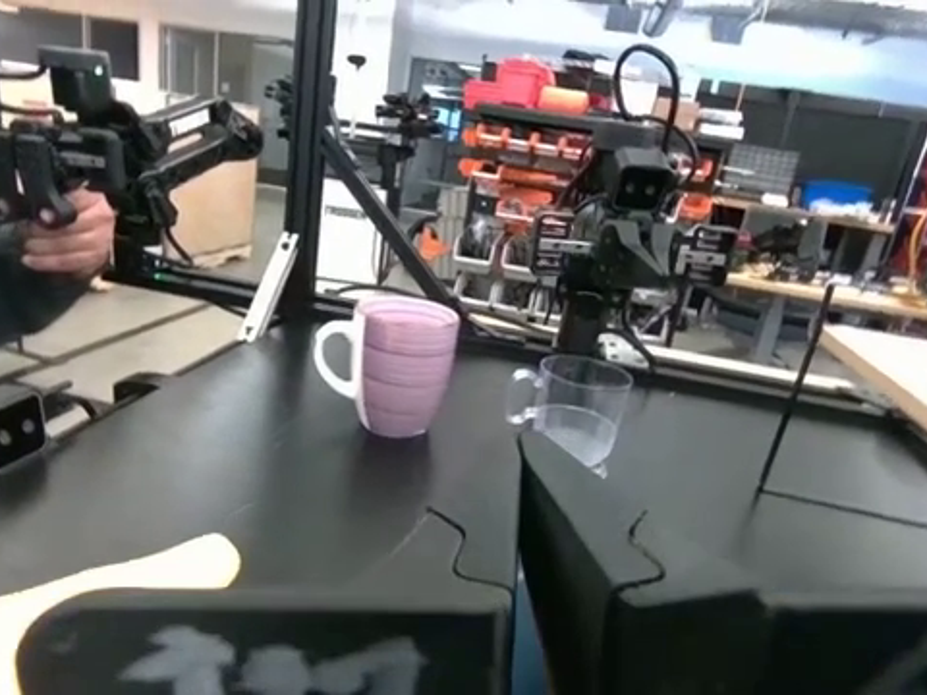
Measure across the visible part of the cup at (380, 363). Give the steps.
Actual span ≈ 11.5 cm
Endpoints: (368, 429), (394, 297)
Span in pixels = √((394 − 368)² + (429 − 297)²) = 135 px
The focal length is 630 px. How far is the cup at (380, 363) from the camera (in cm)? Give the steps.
Depth = focal length × actual span ÷ span in pixels = 630 × 11.5 ÷ 135 = 53.7 cm
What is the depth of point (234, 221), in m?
3.902
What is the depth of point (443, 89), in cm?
359.5
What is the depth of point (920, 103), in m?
3.351
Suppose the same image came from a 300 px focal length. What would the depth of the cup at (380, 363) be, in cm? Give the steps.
Depth = focal length × actual span ÷ span in pixels = 300 × 11.5 ÷ 135 = 25.6 cm
